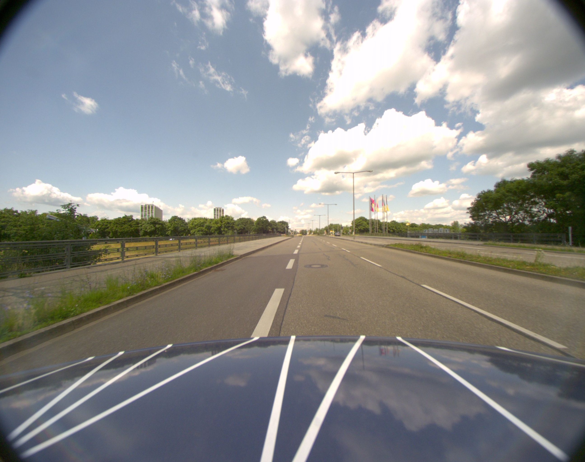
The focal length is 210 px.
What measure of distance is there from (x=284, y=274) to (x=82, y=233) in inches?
408

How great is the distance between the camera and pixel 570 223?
18.4 meters

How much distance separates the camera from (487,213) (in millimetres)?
25266

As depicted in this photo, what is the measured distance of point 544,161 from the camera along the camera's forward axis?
1990 centimetres

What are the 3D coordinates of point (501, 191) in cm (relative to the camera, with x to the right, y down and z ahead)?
(2241, -445, 2213)

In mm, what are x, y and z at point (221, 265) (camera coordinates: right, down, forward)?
(-3451, 1541, 9902)

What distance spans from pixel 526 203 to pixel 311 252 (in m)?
30.5

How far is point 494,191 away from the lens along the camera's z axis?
78.0ft

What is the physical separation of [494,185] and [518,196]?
309 cm

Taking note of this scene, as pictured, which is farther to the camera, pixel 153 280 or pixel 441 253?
pixel 441 253

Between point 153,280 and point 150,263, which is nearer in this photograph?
point 153,280

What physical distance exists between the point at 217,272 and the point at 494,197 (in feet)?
95.7

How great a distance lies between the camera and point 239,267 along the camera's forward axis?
10.0 metres

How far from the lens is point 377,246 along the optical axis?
61.7ft

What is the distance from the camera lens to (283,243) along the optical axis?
101 feet

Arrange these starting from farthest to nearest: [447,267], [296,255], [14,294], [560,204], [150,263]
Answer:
[560,204] → [296,255] → [150,263] → [447,267] → [14,294]

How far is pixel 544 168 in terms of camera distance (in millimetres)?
19804

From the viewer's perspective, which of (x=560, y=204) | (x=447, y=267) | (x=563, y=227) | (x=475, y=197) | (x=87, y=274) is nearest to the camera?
(x=87, y=274)

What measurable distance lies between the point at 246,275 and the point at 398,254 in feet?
32.3

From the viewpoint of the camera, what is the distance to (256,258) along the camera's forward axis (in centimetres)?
1329

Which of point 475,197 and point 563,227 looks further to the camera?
point 475,197

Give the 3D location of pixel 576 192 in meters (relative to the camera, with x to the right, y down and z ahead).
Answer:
(22.45, -3.26, 16.28)

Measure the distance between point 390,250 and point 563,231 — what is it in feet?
62.4
